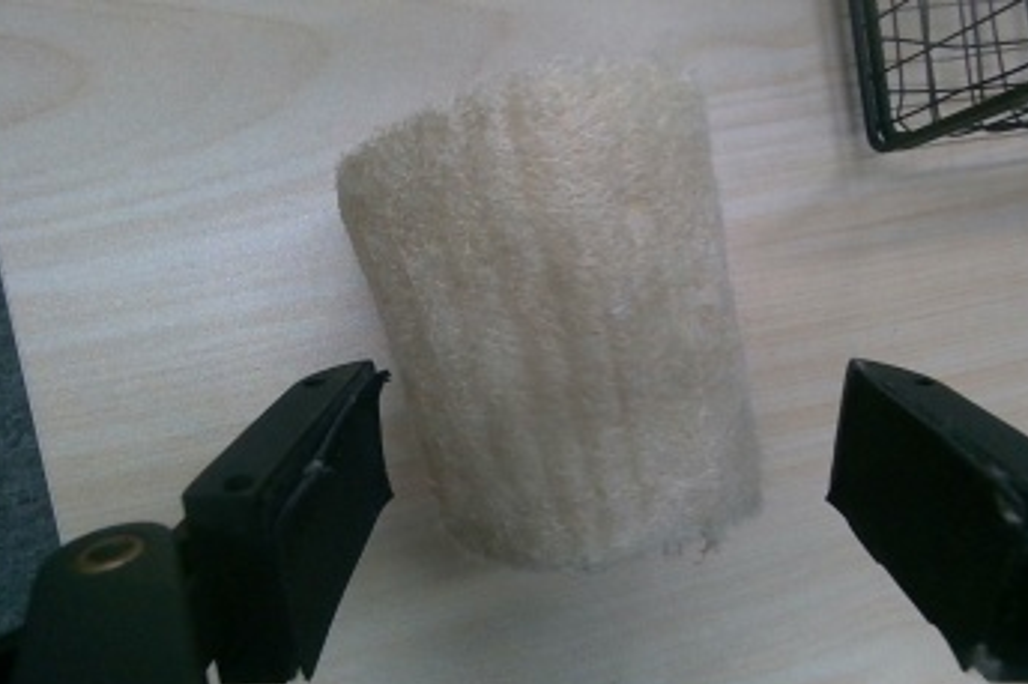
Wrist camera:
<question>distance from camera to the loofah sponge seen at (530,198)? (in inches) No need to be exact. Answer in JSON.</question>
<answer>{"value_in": 4}</answer>
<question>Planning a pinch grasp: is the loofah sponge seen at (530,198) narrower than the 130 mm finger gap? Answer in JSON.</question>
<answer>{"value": true}</answer>
